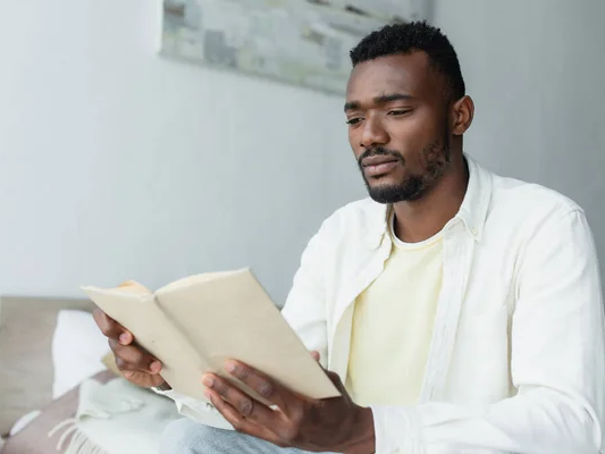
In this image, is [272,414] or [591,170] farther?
[591,170]

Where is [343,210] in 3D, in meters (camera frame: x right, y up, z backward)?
(0.08, 0.03, -1.40)

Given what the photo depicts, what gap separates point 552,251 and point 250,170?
121cm

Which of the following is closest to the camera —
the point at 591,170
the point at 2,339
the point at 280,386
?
the point at 280,386

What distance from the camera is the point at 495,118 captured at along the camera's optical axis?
2874 mm

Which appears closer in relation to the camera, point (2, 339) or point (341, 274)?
point (341, 274)

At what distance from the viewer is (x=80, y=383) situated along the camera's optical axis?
155 cm

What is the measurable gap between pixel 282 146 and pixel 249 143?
0.12 metres

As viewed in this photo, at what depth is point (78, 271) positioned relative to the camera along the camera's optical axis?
1.80m

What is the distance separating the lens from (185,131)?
1971 millimetres

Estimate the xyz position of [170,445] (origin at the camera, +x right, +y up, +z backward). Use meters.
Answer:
(-0.21, -0.34, -1.07)

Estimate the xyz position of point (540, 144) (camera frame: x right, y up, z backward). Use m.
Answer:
(1.08, 0.37, -3.10)

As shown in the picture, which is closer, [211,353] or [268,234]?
[211,353]

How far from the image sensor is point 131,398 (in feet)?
4.75

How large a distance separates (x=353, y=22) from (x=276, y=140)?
0.51m

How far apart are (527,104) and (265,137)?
4.78ft

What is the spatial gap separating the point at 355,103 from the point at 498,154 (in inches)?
71.9

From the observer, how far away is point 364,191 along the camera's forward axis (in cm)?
239

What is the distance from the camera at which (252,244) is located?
6.89ft

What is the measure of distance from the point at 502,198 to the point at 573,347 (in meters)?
0.33

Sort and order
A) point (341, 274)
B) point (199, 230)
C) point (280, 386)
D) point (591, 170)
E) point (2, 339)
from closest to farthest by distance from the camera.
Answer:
point (280, 386)
point (341, 274)
point (2, 339)
point (199, 230)
point (591, 170)

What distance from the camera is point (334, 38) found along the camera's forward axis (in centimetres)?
224

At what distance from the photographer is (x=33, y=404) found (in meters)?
1.70
